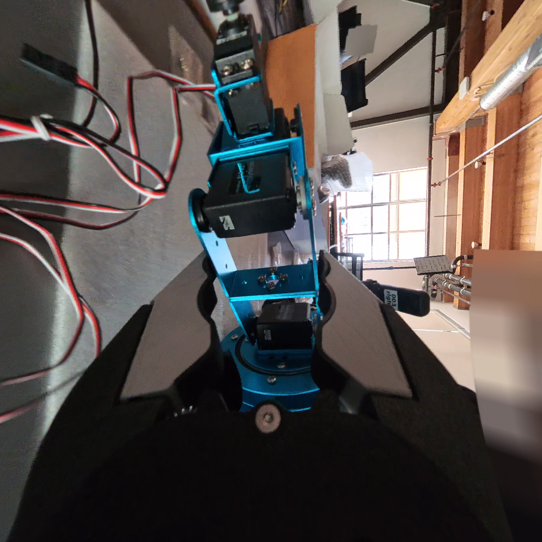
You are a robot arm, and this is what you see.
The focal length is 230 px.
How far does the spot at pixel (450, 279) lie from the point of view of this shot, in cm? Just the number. 491.7
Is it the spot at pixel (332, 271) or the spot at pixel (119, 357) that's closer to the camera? spot at pixel (119, 357)
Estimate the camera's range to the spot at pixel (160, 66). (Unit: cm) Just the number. 16.6
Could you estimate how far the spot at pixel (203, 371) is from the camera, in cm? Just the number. 6.8
